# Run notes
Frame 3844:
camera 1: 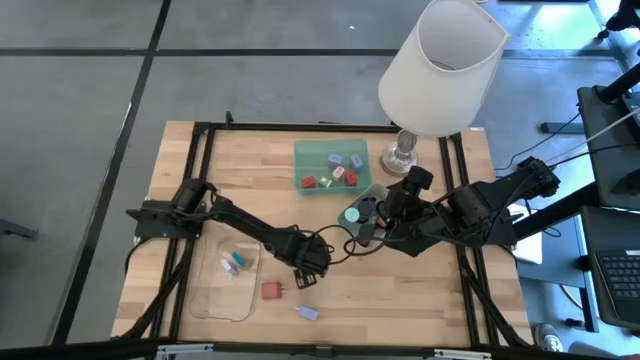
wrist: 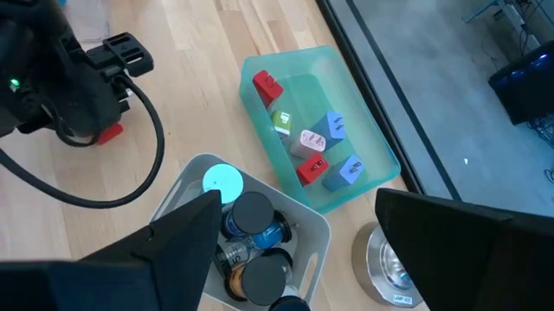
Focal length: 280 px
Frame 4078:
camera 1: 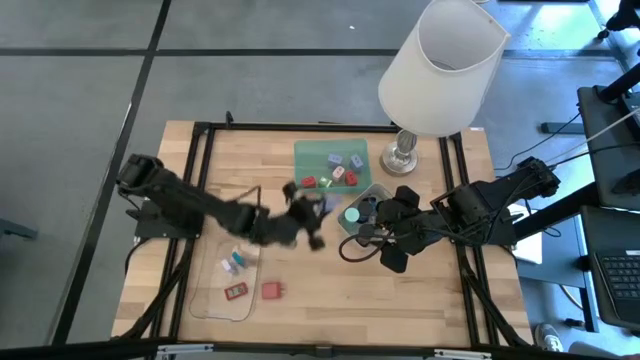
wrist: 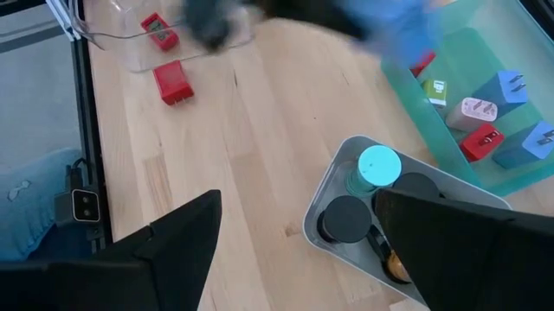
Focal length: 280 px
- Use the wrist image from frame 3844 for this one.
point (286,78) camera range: 0.52 m.
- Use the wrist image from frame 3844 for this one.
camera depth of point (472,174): 1.92 m.
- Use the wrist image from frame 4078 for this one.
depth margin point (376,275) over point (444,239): 0.28 m.
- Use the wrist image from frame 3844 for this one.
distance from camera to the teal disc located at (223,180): 0.30 m.
